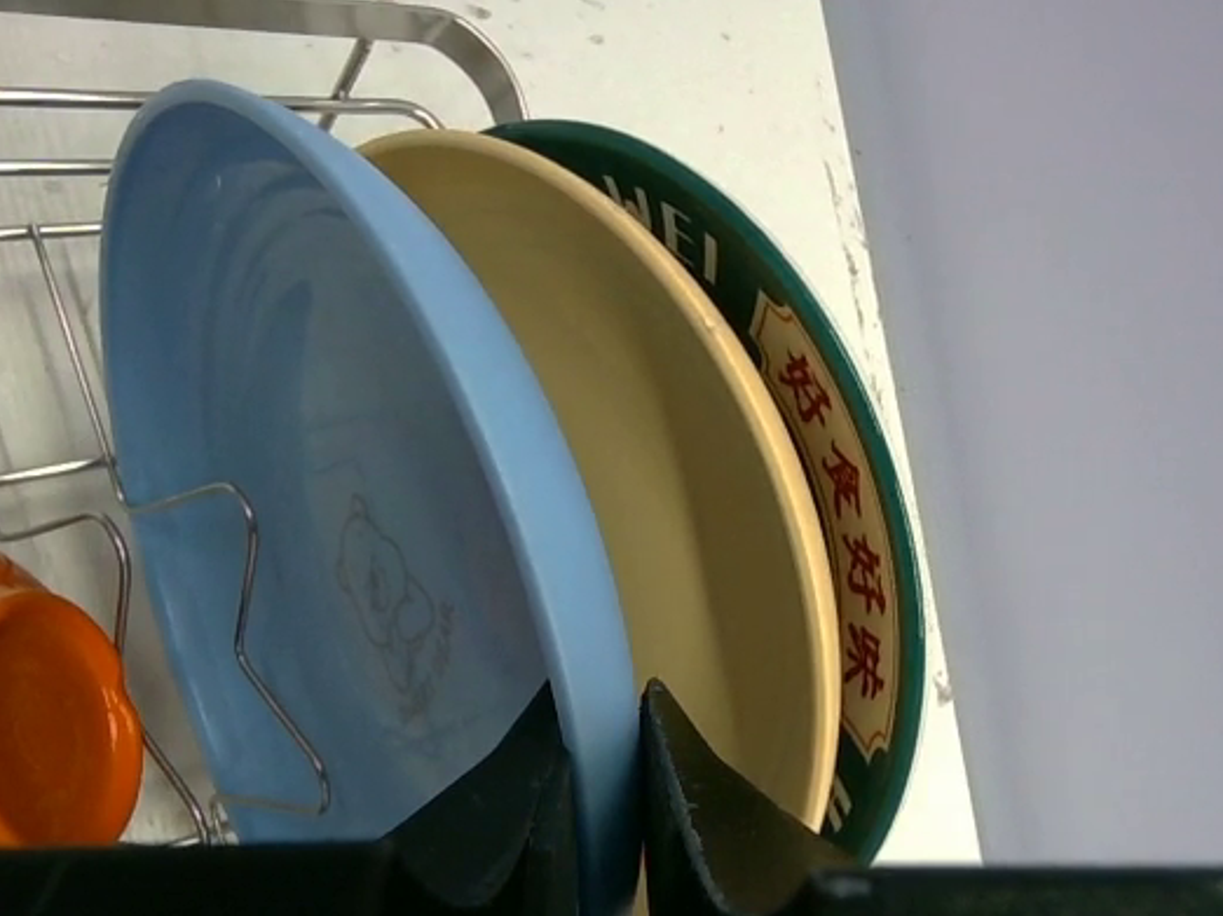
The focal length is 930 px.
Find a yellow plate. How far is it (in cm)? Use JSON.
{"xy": [675, 432], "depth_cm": 15.9}
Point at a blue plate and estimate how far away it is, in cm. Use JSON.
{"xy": [310, 357], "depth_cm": 18.4}
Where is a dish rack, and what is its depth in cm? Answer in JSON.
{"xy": [41, 493], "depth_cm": 25.6}
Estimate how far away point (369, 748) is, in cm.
21.3
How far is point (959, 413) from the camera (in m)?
0.496
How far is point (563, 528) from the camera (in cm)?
11.1
